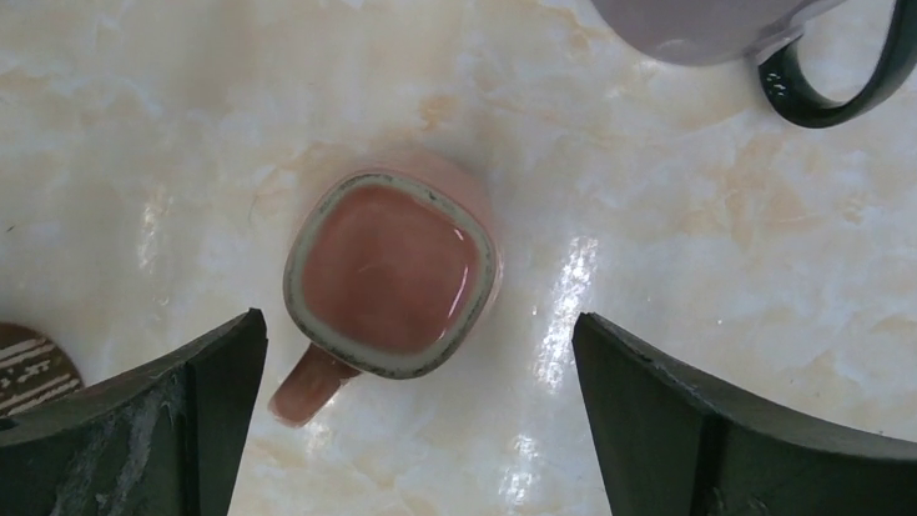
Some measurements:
To bring the tool in line with the dark handle seen at x=907, y=48, nudge it right.
The approach-axis offset between the TCP and the dark handle seen at x=907, y=48 is 5cm.
Measured along the approach axis, the fingertips are short of the pink mug seen at x=391, y=275 by 1cm.
